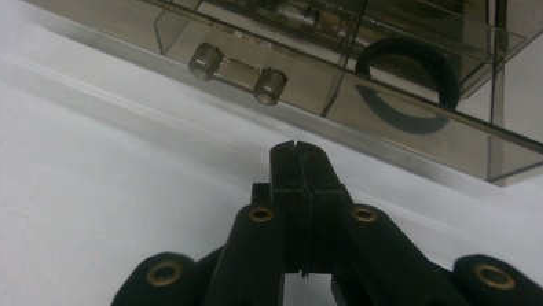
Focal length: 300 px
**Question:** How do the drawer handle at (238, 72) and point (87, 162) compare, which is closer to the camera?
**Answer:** drawer handle at (238, 72)

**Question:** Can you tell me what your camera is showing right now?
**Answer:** My black gripper is over a white surface, facing a smoky see-through plastic drawer unit with a dark ring inside.

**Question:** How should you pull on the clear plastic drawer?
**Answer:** Gently and straight out, by its handle

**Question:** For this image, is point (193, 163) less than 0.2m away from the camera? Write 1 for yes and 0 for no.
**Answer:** 1

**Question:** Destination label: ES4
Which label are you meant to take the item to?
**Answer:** The item should go to ES4.

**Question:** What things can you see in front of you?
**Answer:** Translucent drawers, a dark ring, a white surface

